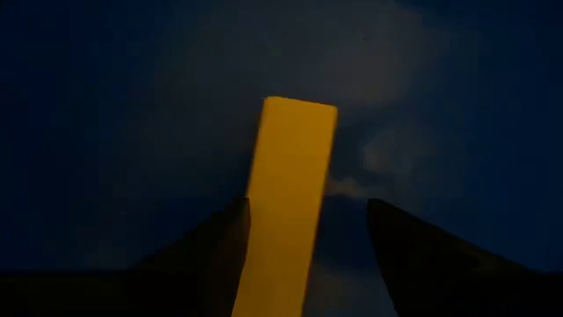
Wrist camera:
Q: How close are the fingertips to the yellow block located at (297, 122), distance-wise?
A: about 3.4 centimeters
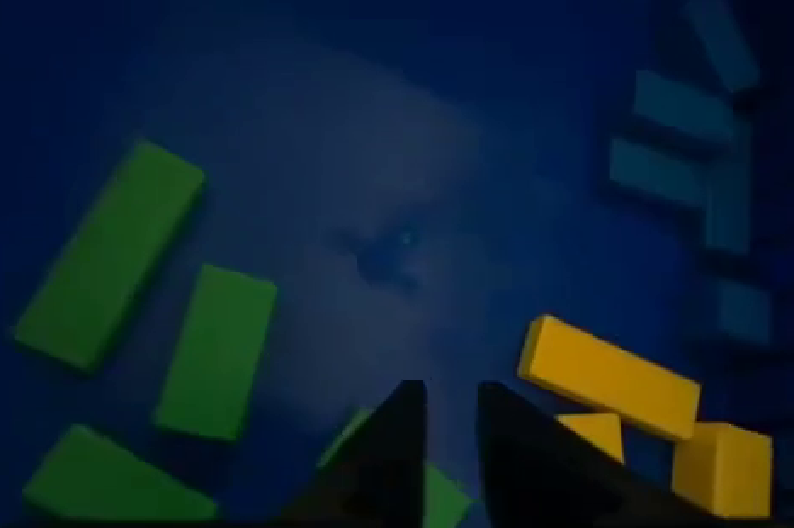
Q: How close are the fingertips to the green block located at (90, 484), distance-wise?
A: about 14.6 centimeters
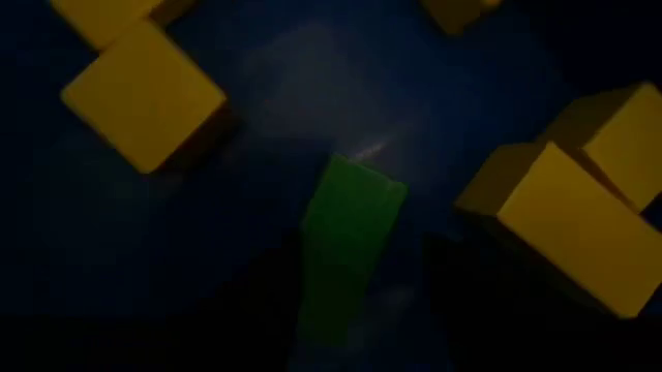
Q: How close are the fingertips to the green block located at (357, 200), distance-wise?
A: about 1.6 centimeters
